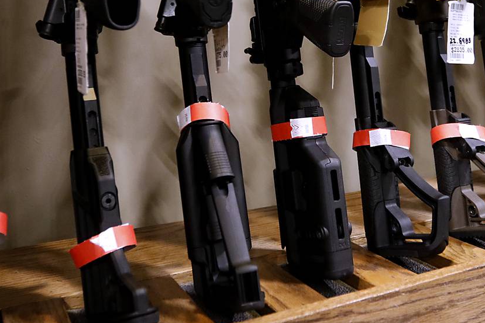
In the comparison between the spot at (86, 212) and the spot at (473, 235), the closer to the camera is the spot at (86, 212).
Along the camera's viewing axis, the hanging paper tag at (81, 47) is 772 mm out.
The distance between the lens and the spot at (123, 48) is 1092 mm.
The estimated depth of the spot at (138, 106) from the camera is 1098 mm.
